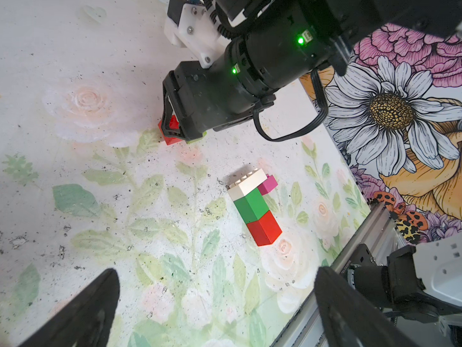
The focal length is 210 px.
distance left right from fingers to the red lego brick at (265,230) in cm? -> right: 6.9
Tell me how much farther the gripper must advance to line up with the red lego brick at (265,230). (Unit: cm) -> 17.9
